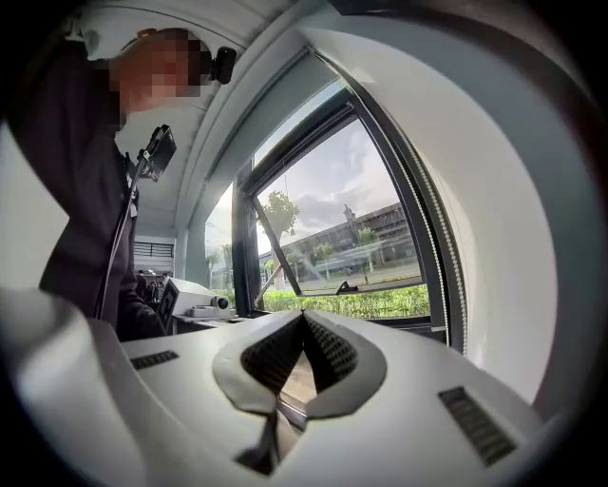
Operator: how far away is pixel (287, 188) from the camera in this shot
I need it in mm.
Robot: Approximately 756 millimetres.
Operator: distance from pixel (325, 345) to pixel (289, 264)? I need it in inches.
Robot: Approximately 32.8 inches.
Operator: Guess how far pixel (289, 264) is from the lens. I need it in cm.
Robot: Approximately 90.1 centimetres.
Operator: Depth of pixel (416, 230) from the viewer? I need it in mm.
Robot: Approximately 267 millimetres.
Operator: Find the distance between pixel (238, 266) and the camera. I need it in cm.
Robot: Approximately 78.5 centimetres.
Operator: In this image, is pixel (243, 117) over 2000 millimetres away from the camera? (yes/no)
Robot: No.
